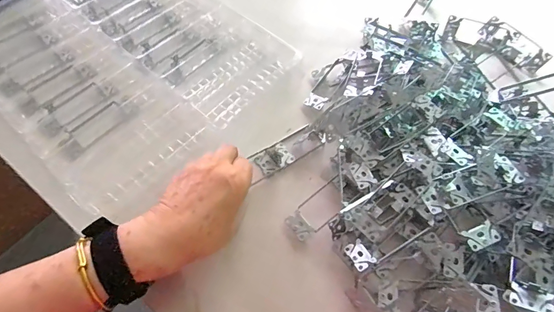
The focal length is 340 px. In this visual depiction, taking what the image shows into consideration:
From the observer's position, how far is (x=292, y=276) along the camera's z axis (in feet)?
1.203

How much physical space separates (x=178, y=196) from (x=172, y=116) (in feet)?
0.578

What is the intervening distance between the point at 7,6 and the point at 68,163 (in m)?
0.304

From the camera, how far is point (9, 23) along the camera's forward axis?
52.8cm

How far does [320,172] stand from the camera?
424 mm

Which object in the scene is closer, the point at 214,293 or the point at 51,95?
the point at 214,293

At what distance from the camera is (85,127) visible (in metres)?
0.457

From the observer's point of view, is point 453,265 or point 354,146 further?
point 354,146

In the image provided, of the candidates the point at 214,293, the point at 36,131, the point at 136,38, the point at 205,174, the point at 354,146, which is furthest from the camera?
the point at 136,38

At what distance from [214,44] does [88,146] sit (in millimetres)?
226

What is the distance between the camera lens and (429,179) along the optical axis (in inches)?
13.89

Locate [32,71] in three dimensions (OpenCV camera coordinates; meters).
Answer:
(-0.350, -0.121, 0.497)

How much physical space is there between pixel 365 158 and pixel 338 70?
0.518 feet

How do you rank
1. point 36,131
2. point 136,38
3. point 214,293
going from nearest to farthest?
point 214,293
point 36,131
point 136,38

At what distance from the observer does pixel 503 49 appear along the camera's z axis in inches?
19.99

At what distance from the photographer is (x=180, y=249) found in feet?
0.967

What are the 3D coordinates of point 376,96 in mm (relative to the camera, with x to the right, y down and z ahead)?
(124, -74, 420)

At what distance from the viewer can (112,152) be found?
441 millimetres

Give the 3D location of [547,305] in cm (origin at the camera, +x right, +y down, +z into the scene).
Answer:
(23.8, 13.1, 29.7)

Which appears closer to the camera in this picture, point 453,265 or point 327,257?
point 453,265

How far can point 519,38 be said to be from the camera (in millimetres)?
497

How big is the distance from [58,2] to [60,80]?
0.512 ft

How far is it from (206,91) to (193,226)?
0.233 meters
